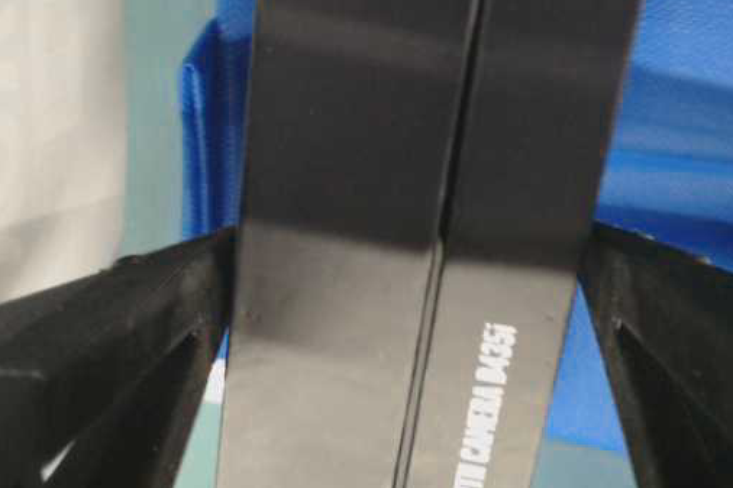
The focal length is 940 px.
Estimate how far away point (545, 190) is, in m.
0.132
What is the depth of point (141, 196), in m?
0.189
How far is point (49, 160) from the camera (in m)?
0.155
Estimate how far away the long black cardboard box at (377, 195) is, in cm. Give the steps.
Real size: about 5.0 cm
Opposite edges: (244, 184), (592, 214)
Size in pixels = sqrt((592 - 244)^2 + (214 - 184)^2) = 349 px
Depth = focal length * real size / size in pixels = 940 * 5.0 / 349 = 13.5 cm
